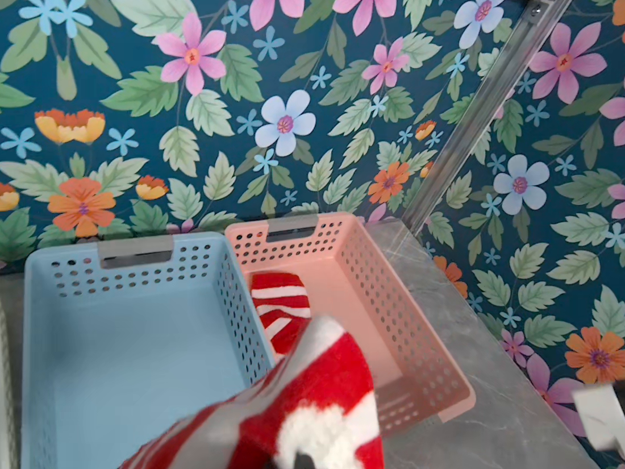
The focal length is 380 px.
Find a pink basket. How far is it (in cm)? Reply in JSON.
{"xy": [324, 248], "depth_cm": 60.1}
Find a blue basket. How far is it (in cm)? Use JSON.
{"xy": [146, 343], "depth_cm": 44.1}
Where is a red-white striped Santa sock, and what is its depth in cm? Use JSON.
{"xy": [305, 409], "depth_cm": 9.0}
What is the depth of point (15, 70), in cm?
33.7
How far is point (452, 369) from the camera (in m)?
0.448
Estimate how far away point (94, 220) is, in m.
0.478
